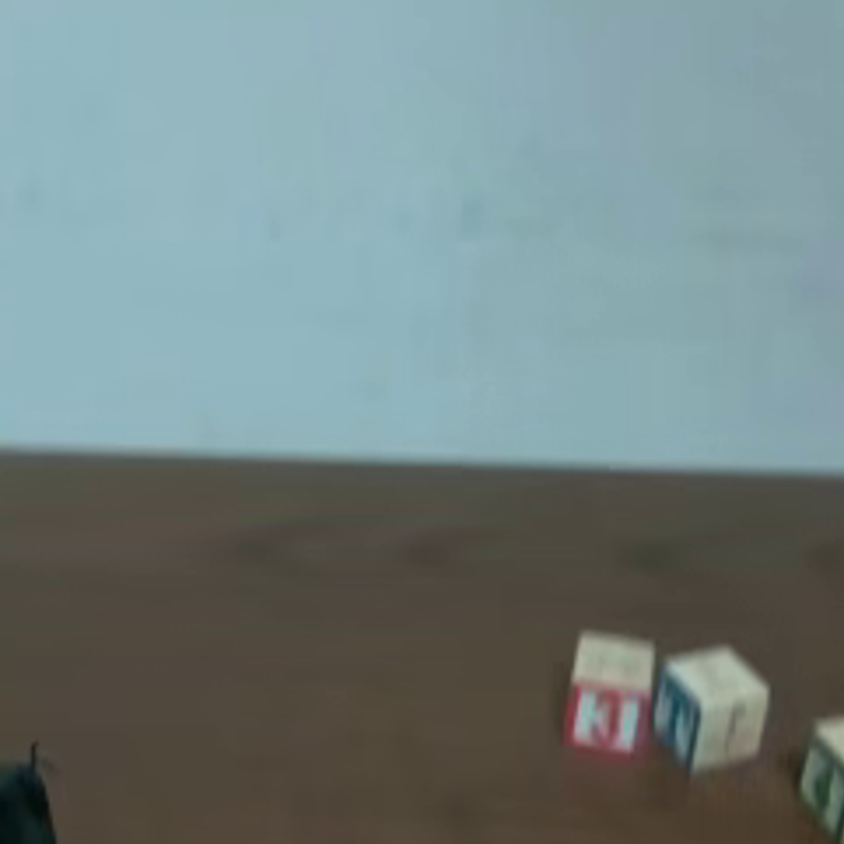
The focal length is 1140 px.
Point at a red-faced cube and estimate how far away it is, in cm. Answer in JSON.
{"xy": [614, 667], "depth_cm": 42.9}
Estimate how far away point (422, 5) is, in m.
0.543
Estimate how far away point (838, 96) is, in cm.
57.8
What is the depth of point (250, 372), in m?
0.614
